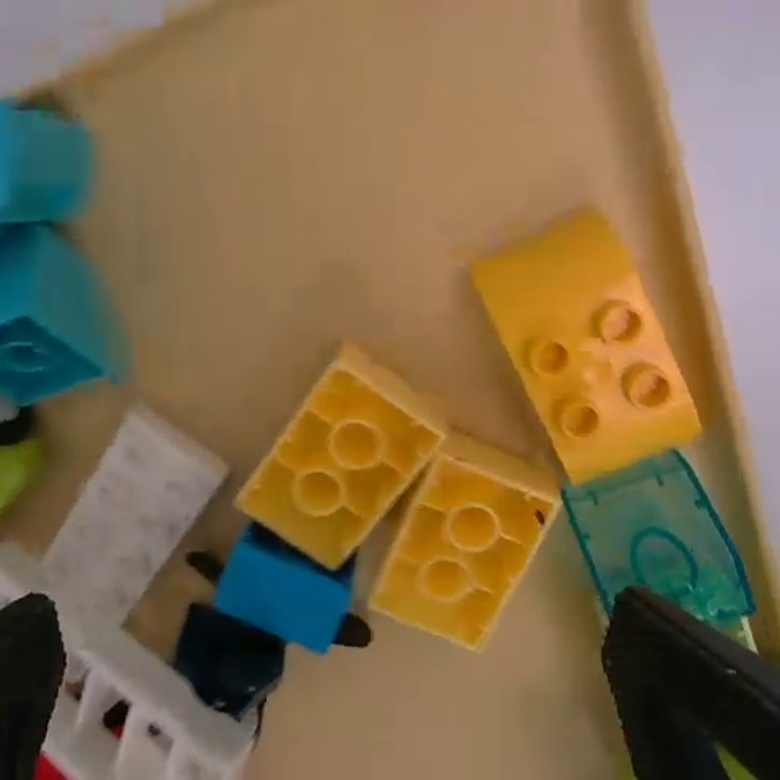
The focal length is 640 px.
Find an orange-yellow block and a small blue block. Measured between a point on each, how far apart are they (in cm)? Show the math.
Orange-yellow block: at (587, 343), depth ≈ 14.3 cm
Small blue block: at (288, 589), depth ≈ 16.2 cm
Gap across the image ≈ 9.2 cm
Depth gap = 16.2 - 14.3 = 1.9 cm
Total distance = √(gap across the image² + depth gap²) = √(9.2² + 1.9²) = 9.4 cm
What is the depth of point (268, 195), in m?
0.17
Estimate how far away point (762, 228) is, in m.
0.15
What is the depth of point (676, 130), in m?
0.15
